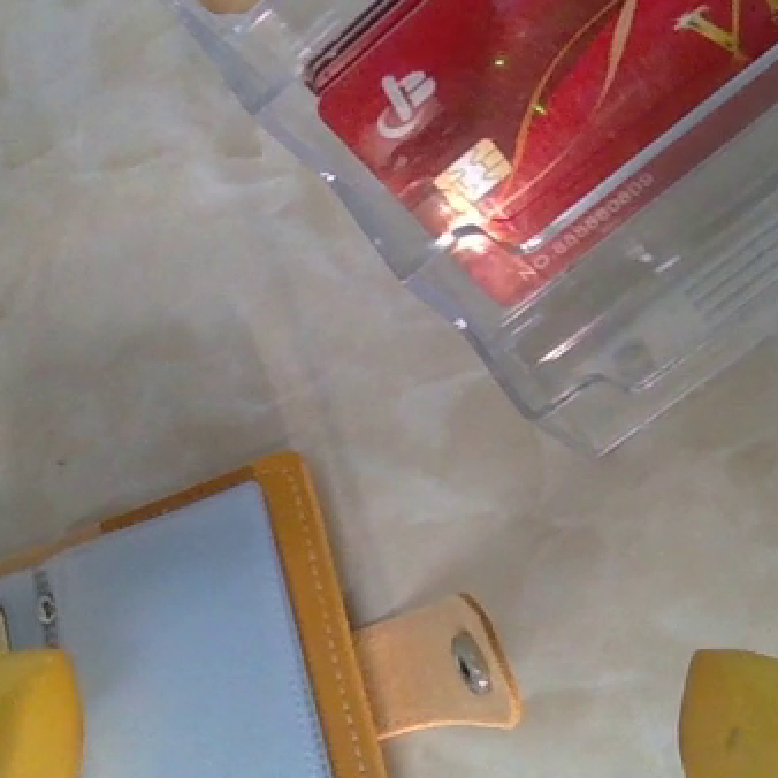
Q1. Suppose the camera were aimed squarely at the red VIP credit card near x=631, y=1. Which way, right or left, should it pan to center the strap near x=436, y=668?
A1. left

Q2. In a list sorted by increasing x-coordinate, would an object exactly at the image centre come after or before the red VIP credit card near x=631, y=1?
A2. before

